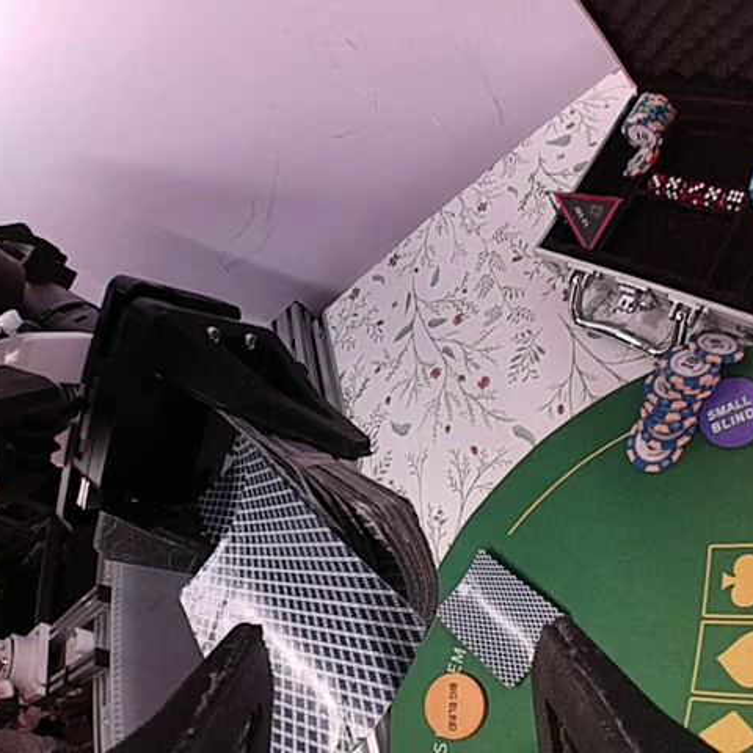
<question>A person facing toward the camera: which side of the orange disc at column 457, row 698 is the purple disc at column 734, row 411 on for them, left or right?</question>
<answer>Left</answer>
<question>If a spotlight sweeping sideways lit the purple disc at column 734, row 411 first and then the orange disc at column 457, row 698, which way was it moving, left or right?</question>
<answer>Left</answer>
